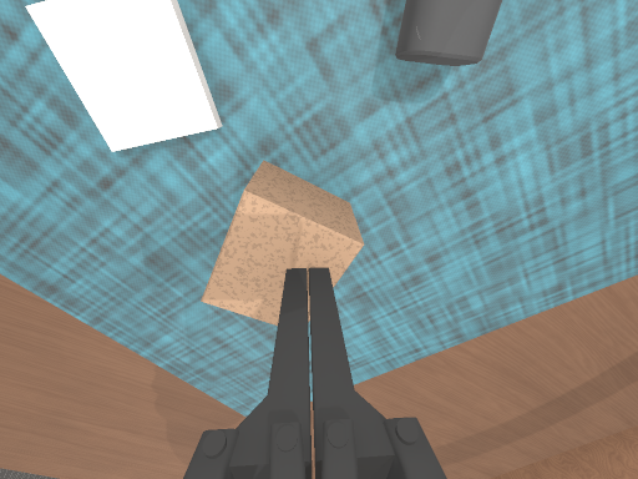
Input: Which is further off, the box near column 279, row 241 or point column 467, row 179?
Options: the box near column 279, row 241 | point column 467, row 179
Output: point column 467, row 179
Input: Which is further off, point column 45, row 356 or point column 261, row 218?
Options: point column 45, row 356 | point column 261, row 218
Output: point column 45, row 356
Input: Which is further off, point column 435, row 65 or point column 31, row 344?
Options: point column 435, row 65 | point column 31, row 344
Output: point column 31, row 344
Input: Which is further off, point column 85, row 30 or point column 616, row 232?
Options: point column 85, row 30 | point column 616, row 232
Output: point column 616, row 232
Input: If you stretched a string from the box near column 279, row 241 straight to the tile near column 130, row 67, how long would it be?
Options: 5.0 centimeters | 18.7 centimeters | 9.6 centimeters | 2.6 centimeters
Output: 9.6 centimeters
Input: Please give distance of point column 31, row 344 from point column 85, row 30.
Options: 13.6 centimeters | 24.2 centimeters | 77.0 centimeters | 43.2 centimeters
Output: 24.2 centimeters
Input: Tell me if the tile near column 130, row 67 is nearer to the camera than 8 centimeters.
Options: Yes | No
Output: No
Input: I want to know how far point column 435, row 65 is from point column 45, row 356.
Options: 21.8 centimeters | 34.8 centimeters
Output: 34.8 centimeters
